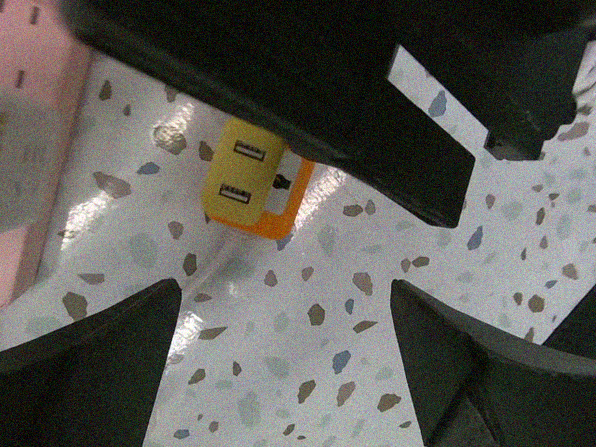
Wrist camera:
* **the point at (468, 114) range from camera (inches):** 10
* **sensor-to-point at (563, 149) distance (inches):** 11
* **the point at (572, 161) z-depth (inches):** 11
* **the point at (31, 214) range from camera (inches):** 7
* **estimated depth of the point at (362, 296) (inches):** 10
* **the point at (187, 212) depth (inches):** 8
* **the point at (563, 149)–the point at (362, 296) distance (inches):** 8
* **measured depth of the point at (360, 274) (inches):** 10
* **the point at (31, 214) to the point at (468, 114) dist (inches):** 11
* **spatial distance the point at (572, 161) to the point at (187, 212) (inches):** 12
